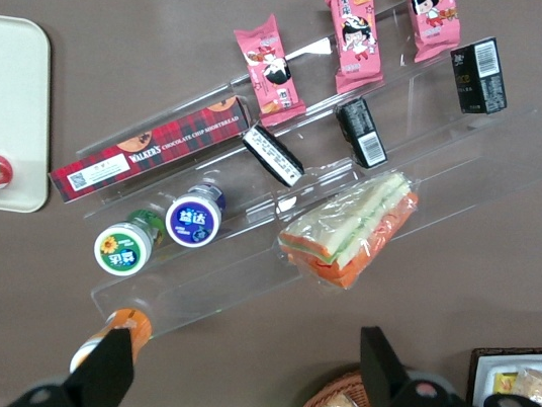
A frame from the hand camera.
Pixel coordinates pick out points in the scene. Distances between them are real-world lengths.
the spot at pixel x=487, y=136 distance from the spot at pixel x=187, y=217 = 0.432 meters
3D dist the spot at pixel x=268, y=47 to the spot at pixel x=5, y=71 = 0.368 meters
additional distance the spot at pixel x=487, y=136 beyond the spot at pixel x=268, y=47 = 0.085 meters
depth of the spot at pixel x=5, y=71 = 0.530 meters
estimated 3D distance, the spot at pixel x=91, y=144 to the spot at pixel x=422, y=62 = 0.466 meters
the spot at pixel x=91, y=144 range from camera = 0.547 meters
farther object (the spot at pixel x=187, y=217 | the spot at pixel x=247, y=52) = the spot at pixel x=247, y=52
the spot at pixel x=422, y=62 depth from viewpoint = 0.508 meters
